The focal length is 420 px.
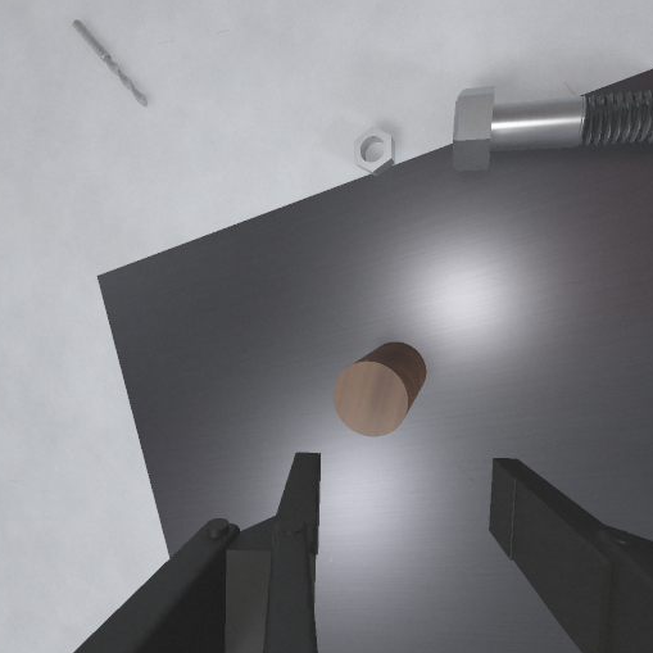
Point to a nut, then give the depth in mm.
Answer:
(370, 140), 220 mm

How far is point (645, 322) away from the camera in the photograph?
192 millimetres

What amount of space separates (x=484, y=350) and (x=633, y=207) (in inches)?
3.54

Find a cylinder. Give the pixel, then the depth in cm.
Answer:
(380, 389), 17.5 cm

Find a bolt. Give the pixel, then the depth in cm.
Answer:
(559,122), 17.4 cm

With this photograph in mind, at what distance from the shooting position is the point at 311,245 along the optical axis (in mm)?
243

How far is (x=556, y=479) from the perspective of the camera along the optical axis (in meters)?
0.211

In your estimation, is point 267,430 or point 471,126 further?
point 267,430

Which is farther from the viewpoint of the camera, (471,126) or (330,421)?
(330,421)

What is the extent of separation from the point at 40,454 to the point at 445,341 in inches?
12.99

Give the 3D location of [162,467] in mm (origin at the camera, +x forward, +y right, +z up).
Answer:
(297, -115, -99)

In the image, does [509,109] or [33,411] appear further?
[33,411]

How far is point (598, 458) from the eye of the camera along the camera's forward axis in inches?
8.03

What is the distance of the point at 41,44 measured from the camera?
29.6 cm

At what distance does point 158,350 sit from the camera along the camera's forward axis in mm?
288

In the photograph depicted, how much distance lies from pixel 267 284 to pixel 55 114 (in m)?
0.204

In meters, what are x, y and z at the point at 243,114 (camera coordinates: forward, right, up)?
(0.249, -0.049, 0.124)

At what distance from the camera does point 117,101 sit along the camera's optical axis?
0.279 m

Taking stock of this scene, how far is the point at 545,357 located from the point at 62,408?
336 millimetres

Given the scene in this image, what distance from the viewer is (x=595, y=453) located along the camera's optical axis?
20.4 cm
